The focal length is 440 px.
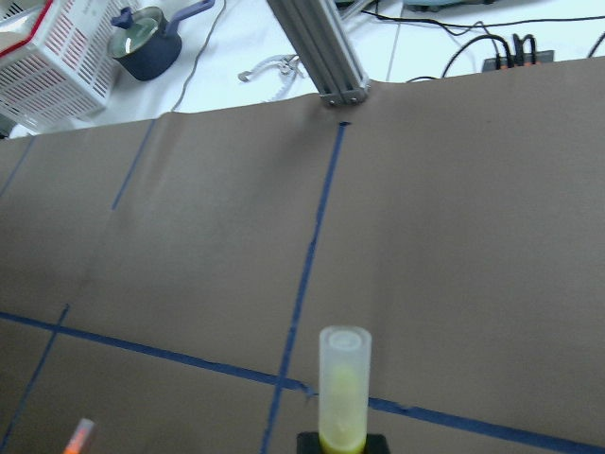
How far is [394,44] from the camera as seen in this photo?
80.3cm

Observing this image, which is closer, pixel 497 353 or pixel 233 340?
pixel 497 353

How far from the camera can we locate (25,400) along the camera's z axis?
627mm

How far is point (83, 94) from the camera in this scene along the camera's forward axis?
41.01 inches

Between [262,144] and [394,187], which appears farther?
[262,144]

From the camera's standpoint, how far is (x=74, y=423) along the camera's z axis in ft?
1.849

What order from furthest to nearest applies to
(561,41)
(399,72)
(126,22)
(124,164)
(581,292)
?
(126,22), (124,164), (399,72), (561,41), (581,292)

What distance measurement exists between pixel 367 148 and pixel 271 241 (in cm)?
17.5

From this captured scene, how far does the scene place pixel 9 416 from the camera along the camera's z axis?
0.625 meters

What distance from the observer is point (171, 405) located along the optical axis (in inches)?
20.12

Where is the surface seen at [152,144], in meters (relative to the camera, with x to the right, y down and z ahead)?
(-0.281, -0.151, 0.814)

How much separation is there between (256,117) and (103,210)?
1.066 feet

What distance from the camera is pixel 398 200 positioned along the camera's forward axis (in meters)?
0.510

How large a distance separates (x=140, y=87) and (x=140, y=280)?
72.6cm

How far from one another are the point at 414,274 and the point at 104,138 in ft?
2.424

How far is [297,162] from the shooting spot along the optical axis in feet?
2.028

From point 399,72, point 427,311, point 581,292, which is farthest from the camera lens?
point 399,72

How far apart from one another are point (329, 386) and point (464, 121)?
18.10 inches

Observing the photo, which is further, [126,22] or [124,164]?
[126,22]

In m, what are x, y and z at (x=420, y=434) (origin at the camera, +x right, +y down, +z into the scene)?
(0.102, 0.182, 0.381)

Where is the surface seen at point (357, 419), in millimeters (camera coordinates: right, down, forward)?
(17, 62, 139)

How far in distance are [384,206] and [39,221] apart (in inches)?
27.95

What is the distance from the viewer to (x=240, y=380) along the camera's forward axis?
487mm
